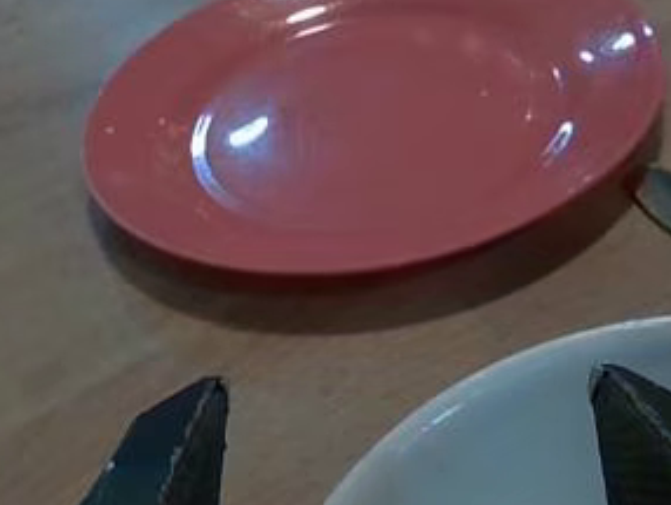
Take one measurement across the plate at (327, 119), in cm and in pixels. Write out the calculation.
True size ≈ 19.4 cm
Edges: (86, 163), (659, 60)
Size in pixels = √((659 − 86)² + (163 − 60)²) = 582 px
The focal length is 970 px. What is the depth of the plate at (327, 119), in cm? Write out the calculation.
Distance from the camera = focal length × true size / size in pixels = 970 × 19.4 / 582 = 32.3 cm
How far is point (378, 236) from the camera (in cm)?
28.9
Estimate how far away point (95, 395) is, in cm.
27.6
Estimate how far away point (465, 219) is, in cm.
28.7
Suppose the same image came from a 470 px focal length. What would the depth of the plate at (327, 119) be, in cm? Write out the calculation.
Distance from the camera = focal length × true size / size in pixels = 470 × 19.4 / 582 = 15.7 cm
